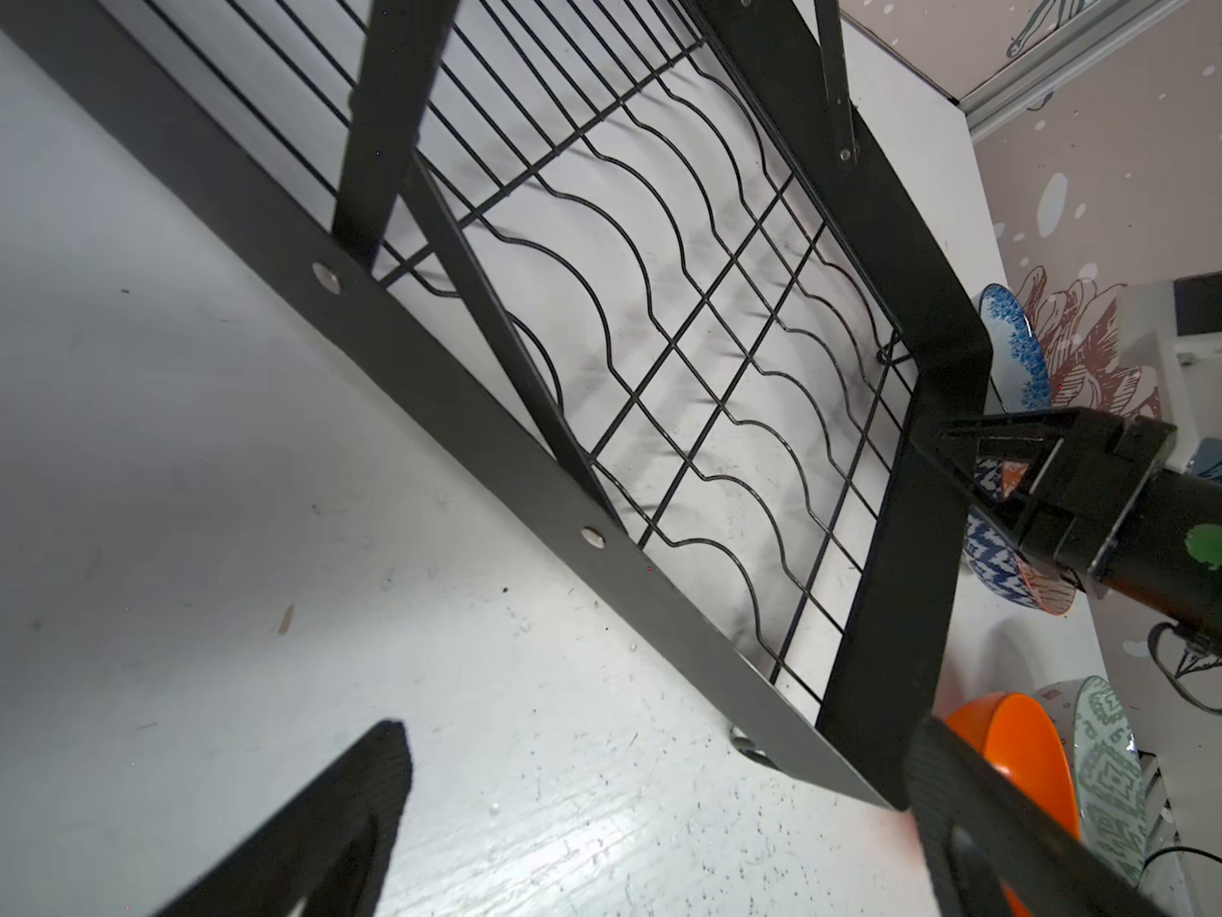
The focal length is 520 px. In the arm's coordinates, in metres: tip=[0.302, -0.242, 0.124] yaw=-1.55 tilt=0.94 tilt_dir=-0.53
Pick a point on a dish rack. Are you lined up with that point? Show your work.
Dish rack: at (579, 212)
Where the gripper would land if lowered straight down: (464, 684)
Error right in the picture ≈ 0.026 m
Error up in the picture ≈ 0.185 m
Picture right, in the arm's axes = (cos(yaw), sin(yaw)) = (cos(-1.55), sin(-1.55)) = (0.021, -1.000)
Picture up, in the arm's axes = (-sin(yaw), cos(yaw)) = (1.000, 0.021)
Move = error right * picture right + error up * picture up = 0.026 * (0.021, -1.000) + 0.185 * (1.000, 0.021) = (0.186, -0.022) m
Target = tip + move = (0.302, -0.242) + (0.186, -0.022) = (0.488, -0.264) m
Distance to move = sqrt(0.186^2 + (-0.022)^2) = 0.187 m
Lined up (within 0.02 m)? 0.187 >= 0.02, so no
